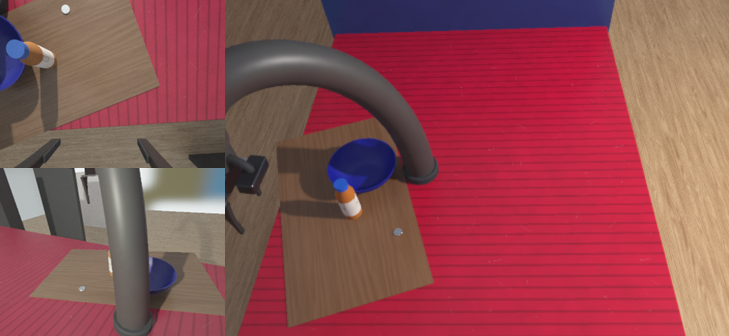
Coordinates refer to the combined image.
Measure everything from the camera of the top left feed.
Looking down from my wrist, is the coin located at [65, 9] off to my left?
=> Yes.
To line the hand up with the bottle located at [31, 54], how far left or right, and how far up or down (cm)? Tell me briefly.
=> 12.7cm to the left and 11.1cm up, then it's aligned.
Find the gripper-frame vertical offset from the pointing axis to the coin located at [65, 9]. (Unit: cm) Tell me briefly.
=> Shift 23.9cm up to line up.
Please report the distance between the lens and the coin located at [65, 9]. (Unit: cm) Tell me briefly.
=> It's about 30.3cm away.
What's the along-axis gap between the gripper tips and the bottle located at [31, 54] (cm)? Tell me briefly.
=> 10.3cm in the pointing direction.
